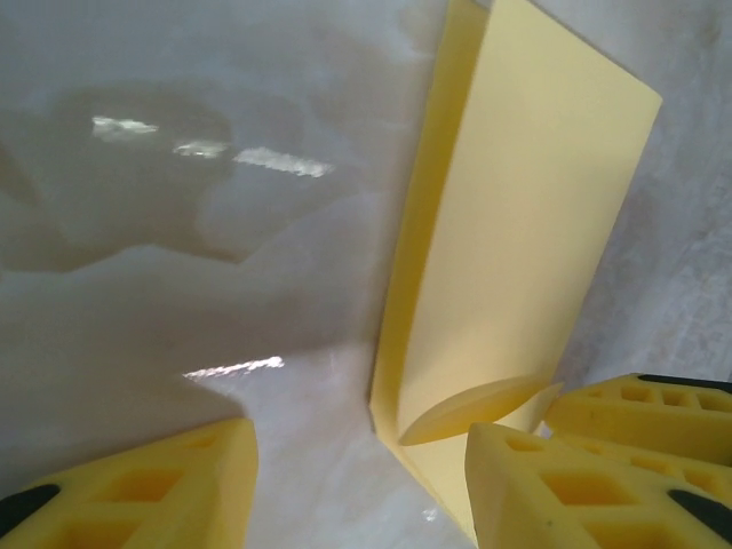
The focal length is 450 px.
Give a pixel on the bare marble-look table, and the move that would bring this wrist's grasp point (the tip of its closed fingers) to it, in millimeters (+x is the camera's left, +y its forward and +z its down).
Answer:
(173, 285), offset (31, -20, -33)

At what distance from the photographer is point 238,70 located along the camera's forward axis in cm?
6.8

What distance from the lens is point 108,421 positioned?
0.244 ft

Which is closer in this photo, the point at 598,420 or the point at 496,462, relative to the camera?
the point at 496,462

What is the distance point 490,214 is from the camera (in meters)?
0.12

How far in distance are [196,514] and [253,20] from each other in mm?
72

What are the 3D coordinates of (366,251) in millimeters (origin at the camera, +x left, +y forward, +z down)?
(-2, 97, -6)

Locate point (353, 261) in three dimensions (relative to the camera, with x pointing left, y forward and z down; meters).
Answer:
(0.001, 0.096, -0.004)

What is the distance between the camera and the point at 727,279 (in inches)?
12.68

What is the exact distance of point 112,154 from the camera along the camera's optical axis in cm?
6.2

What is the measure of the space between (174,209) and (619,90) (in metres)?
0.14

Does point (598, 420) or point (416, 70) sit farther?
point (598, 420)

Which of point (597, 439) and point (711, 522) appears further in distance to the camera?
point (597, 439)

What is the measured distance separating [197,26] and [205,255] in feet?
0.11

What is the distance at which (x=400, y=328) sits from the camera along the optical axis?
0.353 ft

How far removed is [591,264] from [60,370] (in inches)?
6.47

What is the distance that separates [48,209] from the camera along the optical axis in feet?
0.20

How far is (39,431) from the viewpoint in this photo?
0.224ft
